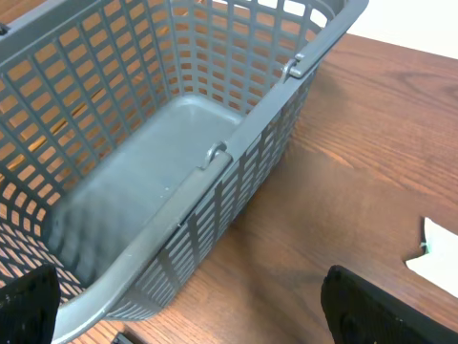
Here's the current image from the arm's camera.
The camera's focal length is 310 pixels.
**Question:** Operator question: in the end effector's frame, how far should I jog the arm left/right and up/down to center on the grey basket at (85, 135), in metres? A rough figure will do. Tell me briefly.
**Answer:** It's 0.15 m to the left and 0.08 m down.

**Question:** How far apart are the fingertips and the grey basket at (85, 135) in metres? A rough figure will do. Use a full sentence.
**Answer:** The gap between the jaw tips and the grey basket is about 0.39 m.

